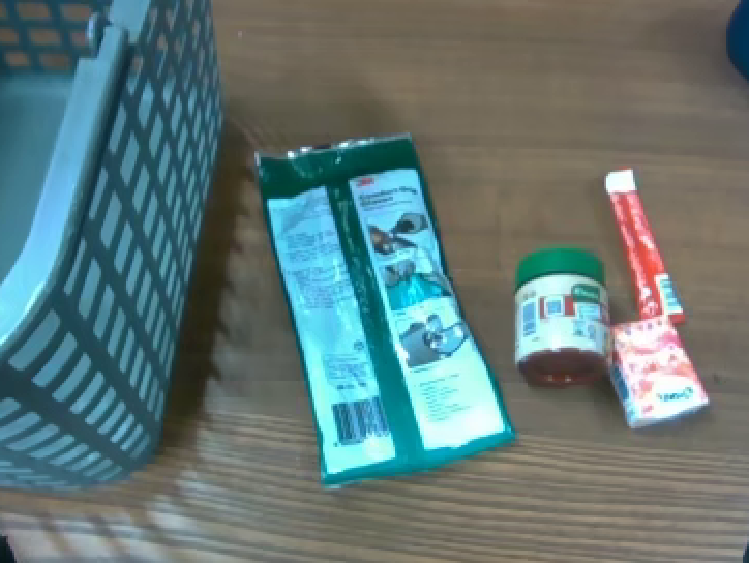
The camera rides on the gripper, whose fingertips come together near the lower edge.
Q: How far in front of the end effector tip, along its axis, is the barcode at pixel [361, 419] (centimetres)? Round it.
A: 32 cm
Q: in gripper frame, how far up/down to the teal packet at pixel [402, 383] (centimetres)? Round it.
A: down 18 cm
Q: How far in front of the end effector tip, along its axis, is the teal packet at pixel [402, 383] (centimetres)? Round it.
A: 35 cm
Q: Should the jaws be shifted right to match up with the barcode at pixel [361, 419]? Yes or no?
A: no
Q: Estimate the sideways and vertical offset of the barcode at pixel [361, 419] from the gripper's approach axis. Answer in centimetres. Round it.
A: left 3 cm and down 20 cm
